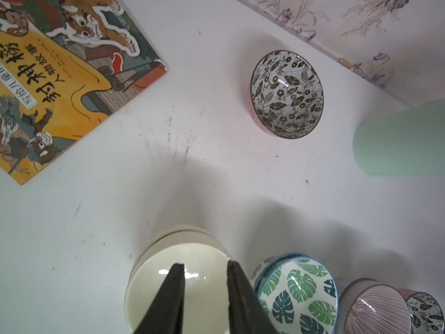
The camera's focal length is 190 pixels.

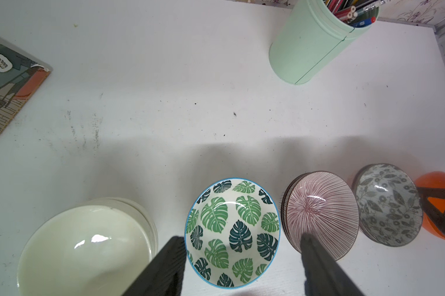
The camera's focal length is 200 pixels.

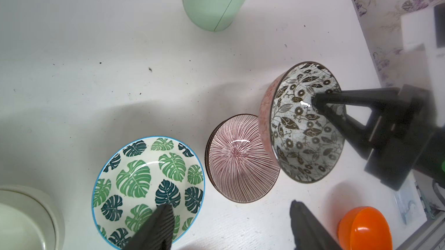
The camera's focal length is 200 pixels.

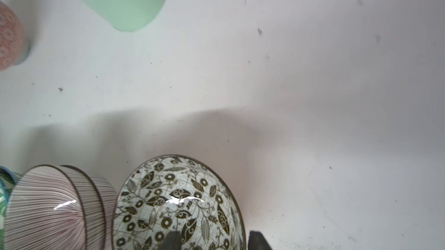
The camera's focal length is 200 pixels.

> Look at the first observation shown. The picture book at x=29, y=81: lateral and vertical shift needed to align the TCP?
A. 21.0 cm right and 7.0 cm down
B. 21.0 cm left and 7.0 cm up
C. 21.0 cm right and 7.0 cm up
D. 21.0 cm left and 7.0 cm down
B. 21.0 cm left and 7.0 cm up
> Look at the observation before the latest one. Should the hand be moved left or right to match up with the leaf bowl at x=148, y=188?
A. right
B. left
B. left
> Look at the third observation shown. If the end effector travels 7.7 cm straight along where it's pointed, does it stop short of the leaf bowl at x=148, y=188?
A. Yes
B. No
A. Yes
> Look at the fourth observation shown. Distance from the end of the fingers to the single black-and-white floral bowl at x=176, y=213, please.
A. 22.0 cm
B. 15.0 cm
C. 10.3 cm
C. 10.3 cm
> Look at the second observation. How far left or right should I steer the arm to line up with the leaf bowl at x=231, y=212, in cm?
1.9 cm left
